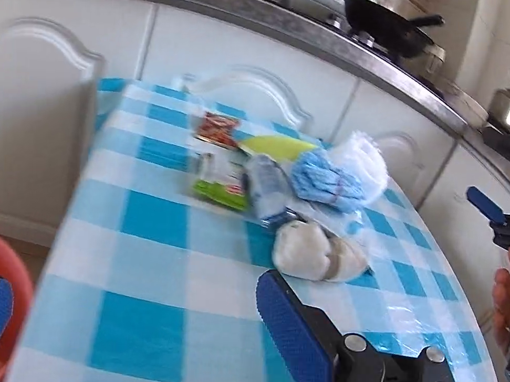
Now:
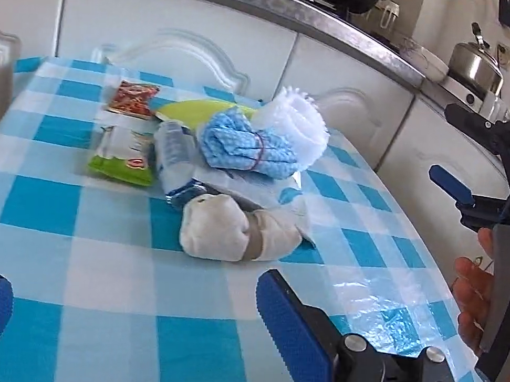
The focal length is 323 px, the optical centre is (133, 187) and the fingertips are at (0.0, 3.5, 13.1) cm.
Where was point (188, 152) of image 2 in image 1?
[280, 183]
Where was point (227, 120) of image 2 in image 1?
[313, 158]
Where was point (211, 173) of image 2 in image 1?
[300, 204]
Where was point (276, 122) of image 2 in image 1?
[348, 163]
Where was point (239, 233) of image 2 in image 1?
[323, 256]
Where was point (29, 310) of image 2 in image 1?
[156, 311]
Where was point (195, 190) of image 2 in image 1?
[287, 217]
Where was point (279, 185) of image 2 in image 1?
[347, 218]
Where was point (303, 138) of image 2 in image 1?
[369, 178]
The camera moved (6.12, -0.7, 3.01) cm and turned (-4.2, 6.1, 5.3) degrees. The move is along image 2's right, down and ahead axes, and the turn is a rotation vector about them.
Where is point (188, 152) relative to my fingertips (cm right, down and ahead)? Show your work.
Match in image 1: (280, 183)
Lens distortion: too large to triangulate
Depth by eye ~ 26.5 cm
Right of the camera ~ 4.6 cm
Down from the camera ~ -3.0 cm
Offset = (right, down, depth) - fingertips = (4.6, -3.0, 26.5) - (0.0, 3.5, 13.1) = (4.6, -6.5, 13.4) cm
Would the fingertips close on that exact spot? no
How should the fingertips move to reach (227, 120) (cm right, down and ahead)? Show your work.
Match in image 1: (313, 158)
Lens distortion: too large to triangulate
Depth by eye ~ 25.8 cm
Right of the camera ~ 7.8 cm
Down from the camera ~ -5.7 cm
Offset = (right, down, depth) - fingertips = (7.8, -5.7, 25.8) - (0.0, 3.5, 13.1) = (7.8, -9.2, 12.7) cm
Would the fingertips close on that exact spot? no
